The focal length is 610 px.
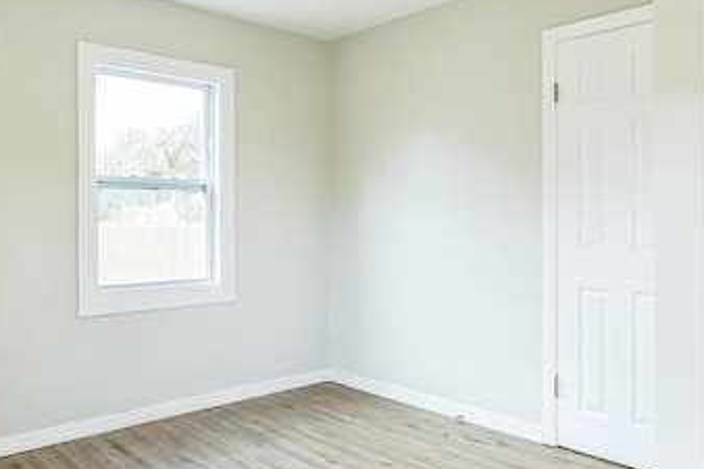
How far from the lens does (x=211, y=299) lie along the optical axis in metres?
4.12

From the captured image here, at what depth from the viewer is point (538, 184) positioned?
3570 mm

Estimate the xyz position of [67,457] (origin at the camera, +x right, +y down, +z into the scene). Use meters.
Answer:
(-1.53, 1.19, 3.21)

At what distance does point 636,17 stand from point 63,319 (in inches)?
136

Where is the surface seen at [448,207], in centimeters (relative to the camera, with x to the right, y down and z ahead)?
(62, -18, 404)

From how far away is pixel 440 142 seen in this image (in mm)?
4068

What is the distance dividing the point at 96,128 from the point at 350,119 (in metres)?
1.90

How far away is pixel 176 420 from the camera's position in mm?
3842

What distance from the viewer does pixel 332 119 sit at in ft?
15.9

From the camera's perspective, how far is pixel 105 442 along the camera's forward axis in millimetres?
3429

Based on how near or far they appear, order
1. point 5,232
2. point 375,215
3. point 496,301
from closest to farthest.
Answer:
point 5,232
point 496,301
point 375,215

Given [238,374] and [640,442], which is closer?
[640,442]

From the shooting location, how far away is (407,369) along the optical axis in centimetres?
433

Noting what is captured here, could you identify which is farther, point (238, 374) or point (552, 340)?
point (238, 374)

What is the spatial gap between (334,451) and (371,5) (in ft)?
9.09

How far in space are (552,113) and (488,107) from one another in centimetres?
44

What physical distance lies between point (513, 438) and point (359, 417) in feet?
3.09

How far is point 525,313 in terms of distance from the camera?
366 cm

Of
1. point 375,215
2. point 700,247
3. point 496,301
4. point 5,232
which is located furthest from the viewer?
point 375,215

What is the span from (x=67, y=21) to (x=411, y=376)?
3.13 m

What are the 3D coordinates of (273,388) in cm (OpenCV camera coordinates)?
(-58, 113, 449)

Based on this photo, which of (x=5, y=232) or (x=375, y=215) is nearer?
(x=5, y=232)

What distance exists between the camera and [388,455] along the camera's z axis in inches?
132
